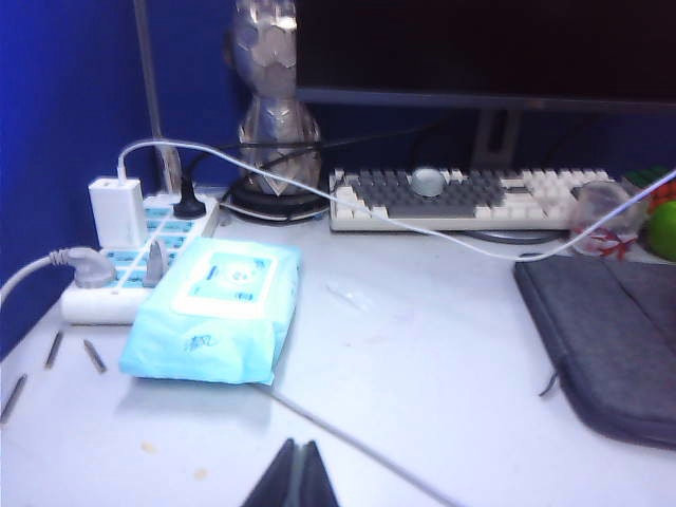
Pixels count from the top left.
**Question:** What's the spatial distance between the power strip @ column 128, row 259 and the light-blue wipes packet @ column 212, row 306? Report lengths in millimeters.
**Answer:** Estimated: 163 mm.

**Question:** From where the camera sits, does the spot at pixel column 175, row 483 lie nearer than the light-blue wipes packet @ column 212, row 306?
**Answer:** Yes.

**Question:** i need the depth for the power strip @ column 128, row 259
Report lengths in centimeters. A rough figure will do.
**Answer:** It's about 50 cm away.

